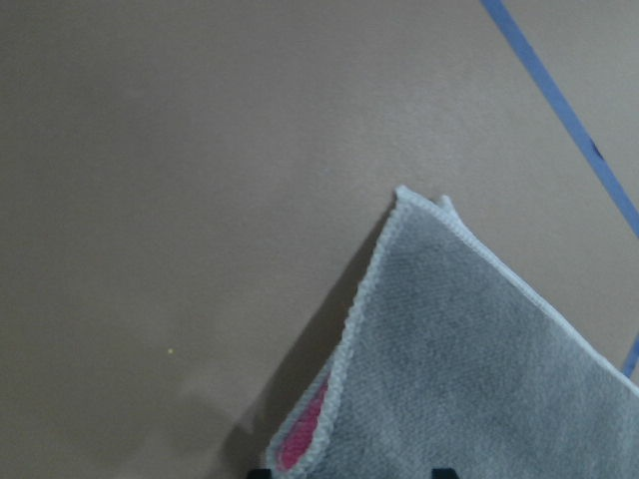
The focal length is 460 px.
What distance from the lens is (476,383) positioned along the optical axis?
0.634 ft

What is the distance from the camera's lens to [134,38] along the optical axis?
0.138m

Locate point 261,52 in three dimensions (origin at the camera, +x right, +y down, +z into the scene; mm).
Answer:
(-20, -63, 155)

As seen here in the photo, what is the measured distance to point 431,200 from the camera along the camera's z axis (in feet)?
0.618

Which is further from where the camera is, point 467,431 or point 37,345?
point 467,431

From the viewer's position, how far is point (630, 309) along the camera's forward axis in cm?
24.9

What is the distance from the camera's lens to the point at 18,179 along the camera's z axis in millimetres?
126

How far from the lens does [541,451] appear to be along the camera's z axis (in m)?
0.213

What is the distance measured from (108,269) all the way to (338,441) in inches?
3.73

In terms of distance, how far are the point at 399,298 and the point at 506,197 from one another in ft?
0.241

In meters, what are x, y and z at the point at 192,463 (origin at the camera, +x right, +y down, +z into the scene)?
(-0.041, 0.071, 0.148)

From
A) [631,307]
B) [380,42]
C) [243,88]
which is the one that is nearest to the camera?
[243,88]

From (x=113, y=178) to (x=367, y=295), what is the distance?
0.310 ft

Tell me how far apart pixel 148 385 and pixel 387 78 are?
13.8cm

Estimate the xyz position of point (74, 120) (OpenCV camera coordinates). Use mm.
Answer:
(-70, -34, 131)

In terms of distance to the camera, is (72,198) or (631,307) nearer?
(72,198)

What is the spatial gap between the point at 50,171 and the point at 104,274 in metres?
0.033

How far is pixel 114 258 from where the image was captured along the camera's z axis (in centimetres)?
13.7

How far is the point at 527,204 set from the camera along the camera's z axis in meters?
0.213

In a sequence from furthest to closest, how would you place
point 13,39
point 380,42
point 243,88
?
point 380,42 > point 243,88 > point 13,39

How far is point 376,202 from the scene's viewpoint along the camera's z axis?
177 mm

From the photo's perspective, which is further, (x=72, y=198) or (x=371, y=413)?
(x=371, y=413)
